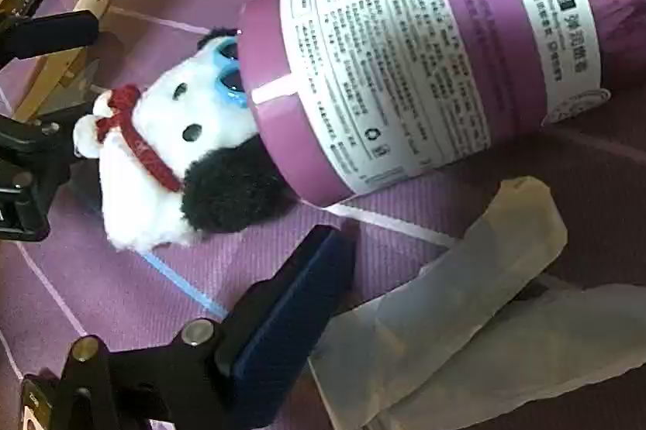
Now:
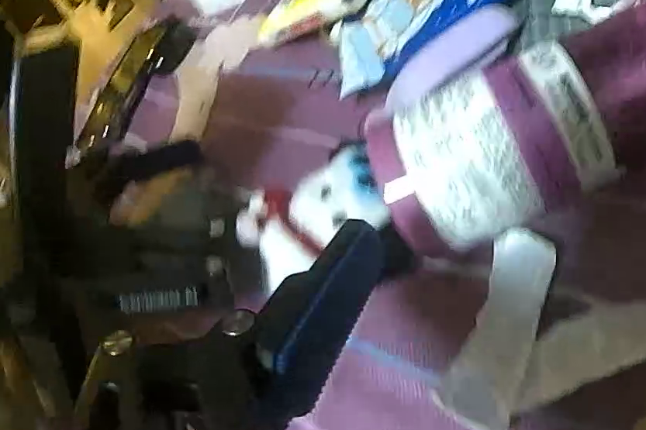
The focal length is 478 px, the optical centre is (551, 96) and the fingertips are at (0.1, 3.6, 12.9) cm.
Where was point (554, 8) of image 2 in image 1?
out of view
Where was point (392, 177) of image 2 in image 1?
[269, 75]
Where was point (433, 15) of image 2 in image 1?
out of view
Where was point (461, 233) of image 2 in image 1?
[362, 164]
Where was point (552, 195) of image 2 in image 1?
[503, 118]
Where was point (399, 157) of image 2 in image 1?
[281, 44]
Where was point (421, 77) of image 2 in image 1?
out of view
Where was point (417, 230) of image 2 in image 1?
[295, 152]
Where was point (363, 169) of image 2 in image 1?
[231, 62]
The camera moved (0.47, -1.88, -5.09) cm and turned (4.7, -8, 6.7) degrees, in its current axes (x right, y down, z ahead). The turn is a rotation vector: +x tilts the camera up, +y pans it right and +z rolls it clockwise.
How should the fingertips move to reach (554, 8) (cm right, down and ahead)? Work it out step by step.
In image 1: out of view, so can't triangulate
Depth by eye ≈ 20.3 cm
Right of the camera = (x - centre x) · depth / focal length = (554 - 551) · 20.3 / 478 = 0.1 cm
Down from the camera = (y - centre y) · depth / focal length = (8 - 96) · 20.3 / 478 = -3.7 cm
From the fingertips = (right, down, depth) - fingertips = (0.1, -3.7, 20.3) - (0.1, 3.6, 12.9) = (0.0, -7.3, 7.4) cm
If I closed now, would that point be between the fingertips? no
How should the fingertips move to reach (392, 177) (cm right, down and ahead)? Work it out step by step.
In image 1: (269, 75)
Lens distortion: too large to triangulate
Depth by eye ≈ 14.0 cm
Right of the camera ≈ -4.9 cm
Down from the camera ≈ 2.5 cm
From the fingertips = (right, down, depth) - fingertips = (-4.9, 2.5, 14.0) - (0.1, 3.6, 12.9) = (-5.0, -1.1, 1.1) cm
If I closed now, would that point be between the fingertips? no
